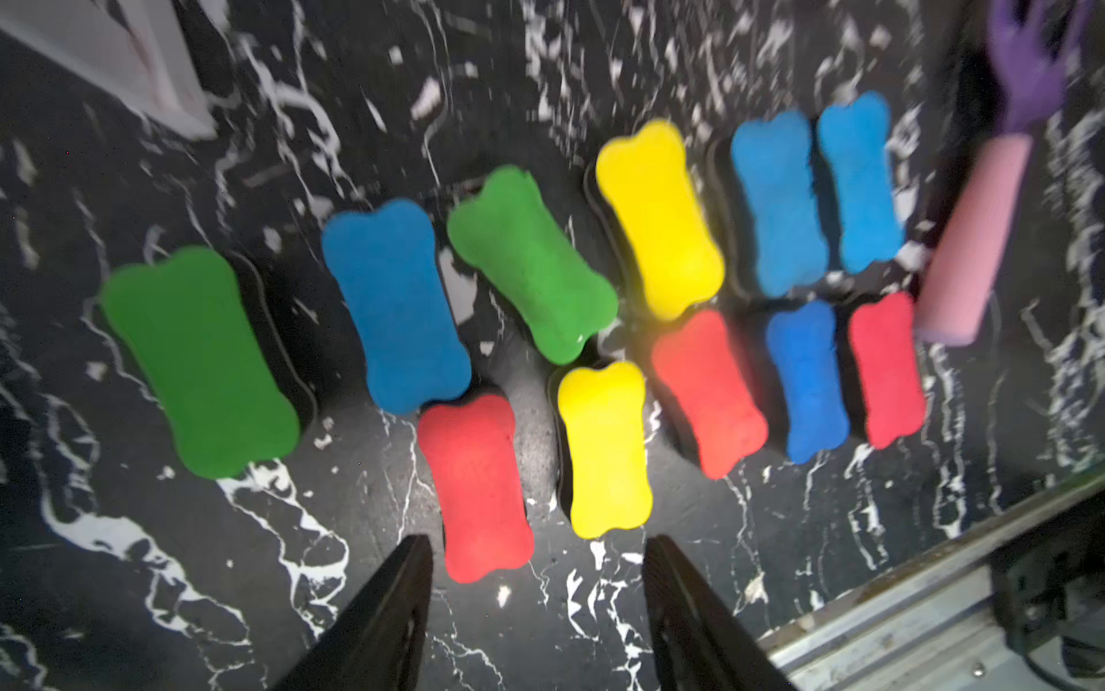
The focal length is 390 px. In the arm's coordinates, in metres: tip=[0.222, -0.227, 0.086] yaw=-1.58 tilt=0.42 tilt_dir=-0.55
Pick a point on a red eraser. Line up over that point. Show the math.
Red eraser: at (466, 435)
Where the gripper would land: (506, 454)
Error right in the image ≈ -0.015 m
Error up in the image ≈ 0.009 m
Image right, in the arm's axes = (cos(yaw), sin(yaw)) = (cos(-1.58), sin(-1.58)) = (-0.009, -1.000)
Image up, in the arm's axes = (-sin(yaw), cos(yaw)) = (1.000, -0.009)
Move = error right · image right + error up · image up = -0.015 · (-0.009, -1.000) + 0.009 · (1.000, -0.009) = (0.009, 0.015) m
Target = tip + move = (0.222, -0.227) + (0.009, 0.015) = (0.231, -0.212) m
Length of the move = √(0.009² + 0.015²) = 0.017 m
Lined up already (within 0.02 m)? 0.017 < 0.02, so yes
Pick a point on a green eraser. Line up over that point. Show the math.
Green eraser: at (508, 238)
Where the gripper would land: (506, 454)
Error right in the image ≈ 0.002 m
Error up in the image ≈ 0.079 m
Image right, in the arm's axes = (cos(yaw), sin(yaw)) = (cos(-1.58), sin(-1.58)) = (-0.009, -1.000)
Image up, in the arm's axes = (-sin(yaw), cos(yaw)) = (1.000, -0.009)
Move = error right · image right + error up · image up = 0.002 · (-0.009, -1.000) + 0.079 · (1.000, -0.009) = (0.079, -0.003) m
Target = tip + move = (0.222, -0.227) + (0.079, -0.003) = (0.301, -0.230) m
Length of the move = √(0.079² + (-0.003)²) = 0.079 m
Lined up already (within 0.02 m)? 0.079 ≥ 0.02, so no
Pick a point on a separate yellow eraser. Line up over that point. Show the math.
Separate yellow eraser: at (646, 188)
Where the gripper would land: (506, 454)
Error right in the image ≈ 0.058 m
Error up in the image ≈ 0.099 m
Image right, in the arm's axes = (cos(yaw), sin(yaw)) = (cos(-1.58), sin(-1.58)) = (-0.009, -1.000)
Image up, in the arm's axes = (-sin(yaw), cos(yaw)) = (1.000, -0.009)
Move = error right · image right + error up · image up = 0.058 · (-0.009, -1.000) + 0.099 · (1.000, -0.009) = (0.098, -0.059) m
Target = tip + move = (0.222, -0.227) + (0.098, -0.059) = (0.320, -0.286) m
Length of the move = √(0.098² + (-0.059)²) = 0.114 m
Lined up already (within 0.02 m)? 0.114 ≥ 0.02, so no
